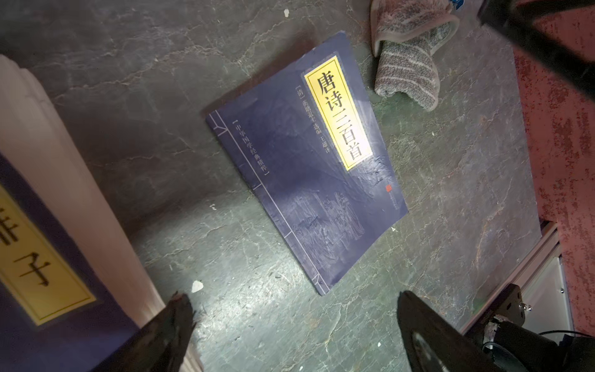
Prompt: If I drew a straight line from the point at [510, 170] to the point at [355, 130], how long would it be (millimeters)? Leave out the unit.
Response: 370

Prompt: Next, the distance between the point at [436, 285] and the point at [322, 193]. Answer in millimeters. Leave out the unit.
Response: 224

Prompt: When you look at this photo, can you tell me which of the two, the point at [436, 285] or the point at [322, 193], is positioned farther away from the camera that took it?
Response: point at [436, 285]

